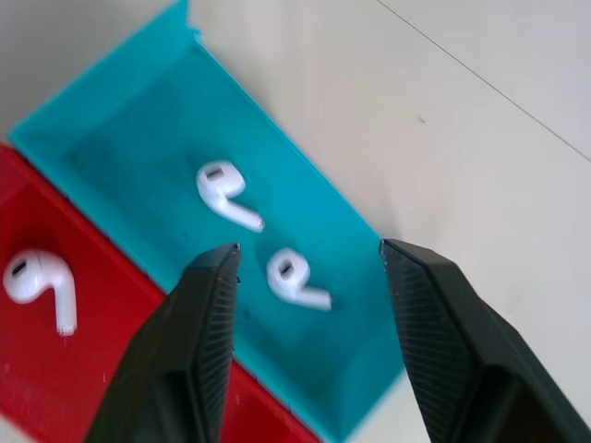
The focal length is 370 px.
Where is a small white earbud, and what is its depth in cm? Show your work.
Location: (288, 268)
Opposite edges: (274, 254), (311, 308)
Size in the image = √((311 - 274)² + (308 - 254)²) = 65 px
Actual size ≈ 3.9 cm
Depth = focal length · actual size / size in the image = 370 · 3.9 / 65 = 22.2 cm
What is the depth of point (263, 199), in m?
0.219
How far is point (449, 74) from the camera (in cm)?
25.4
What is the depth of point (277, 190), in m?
0.221
